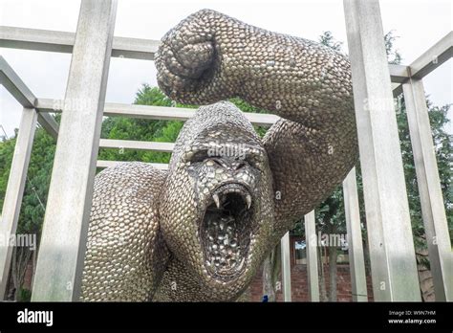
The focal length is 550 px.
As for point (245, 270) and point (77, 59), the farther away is point (245, 270).
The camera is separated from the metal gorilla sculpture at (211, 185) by 11.3 feet.
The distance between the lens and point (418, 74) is 16.4 feet.
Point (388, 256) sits 9.2 feet from the camera.
